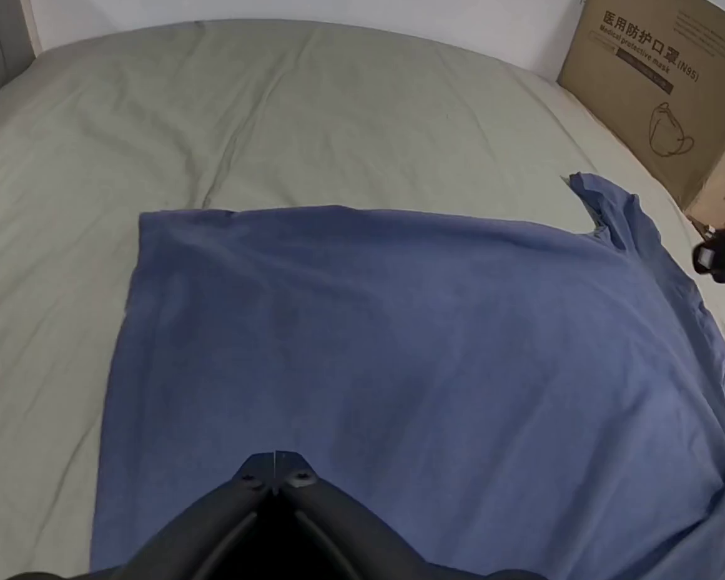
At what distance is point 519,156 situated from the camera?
410 mm

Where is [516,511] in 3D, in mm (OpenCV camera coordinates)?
(90, 114, 159)

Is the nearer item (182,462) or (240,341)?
(182,462)

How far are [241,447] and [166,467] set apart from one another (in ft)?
0.121

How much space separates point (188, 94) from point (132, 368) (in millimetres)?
347

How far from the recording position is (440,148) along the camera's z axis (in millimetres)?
361

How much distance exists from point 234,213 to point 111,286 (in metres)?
0.097

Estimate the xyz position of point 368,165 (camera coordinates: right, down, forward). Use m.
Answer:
(0.009, -0.111, 0.307)

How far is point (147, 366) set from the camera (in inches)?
6.04

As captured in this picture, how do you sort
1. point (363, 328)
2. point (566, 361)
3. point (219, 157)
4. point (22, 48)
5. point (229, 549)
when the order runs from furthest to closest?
1. point (22, 48)
2. point (219, 157)
3. point (566, 361)
4. point (363, 328)
5. point (229, 549)

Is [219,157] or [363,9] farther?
[363,9]

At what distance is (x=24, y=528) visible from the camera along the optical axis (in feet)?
0.275

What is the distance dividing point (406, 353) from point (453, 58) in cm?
75.5

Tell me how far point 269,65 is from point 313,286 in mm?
409

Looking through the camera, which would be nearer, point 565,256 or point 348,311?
point 348,311

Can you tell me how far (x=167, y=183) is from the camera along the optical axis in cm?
24.0

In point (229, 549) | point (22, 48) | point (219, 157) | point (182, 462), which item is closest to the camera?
point (229, 549)

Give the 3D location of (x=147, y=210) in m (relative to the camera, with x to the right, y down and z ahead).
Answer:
(-0.151, -0.061, 0.219)

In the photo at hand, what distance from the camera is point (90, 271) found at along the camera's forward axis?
0.177 metres

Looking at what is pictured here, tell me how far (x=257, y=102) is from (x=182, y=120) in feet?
0.292

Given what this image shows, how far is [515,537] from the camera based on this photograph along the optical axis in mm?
150

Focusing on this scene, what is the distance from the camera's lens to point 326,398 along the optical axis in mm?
173

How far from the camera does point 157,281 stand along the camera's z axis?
0.184 metres
